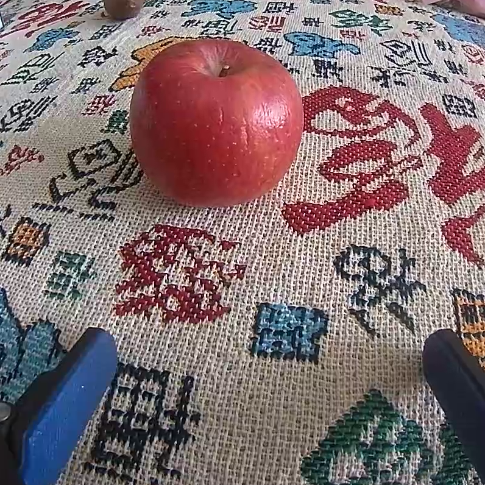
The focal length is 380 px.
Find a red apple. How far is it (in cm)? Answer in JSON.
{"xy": [217, 122], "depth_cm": 11.2}
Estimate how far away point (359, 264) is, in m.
0.133
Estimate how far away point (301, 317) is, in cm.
11.9
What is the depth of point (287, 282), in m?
0.127
